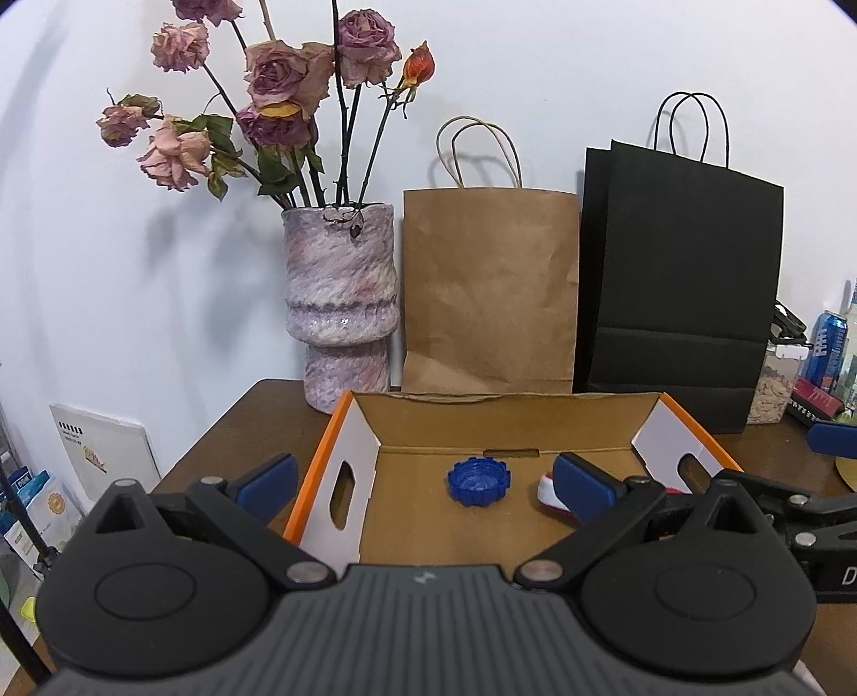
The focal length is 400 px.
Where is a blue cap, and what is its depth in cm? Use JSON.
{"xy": [480, 482], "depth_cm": 32.8}
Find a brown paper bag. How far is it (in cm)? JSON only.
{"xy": [489, 257], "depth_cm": 43.3}
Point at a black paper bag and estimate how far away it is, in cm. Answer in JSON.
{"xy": [679, 237], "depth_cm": 35.4}
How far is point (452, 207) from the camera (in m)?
0.433
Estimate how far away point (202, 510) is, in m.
0.075
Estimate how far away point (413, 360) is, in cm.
49.4
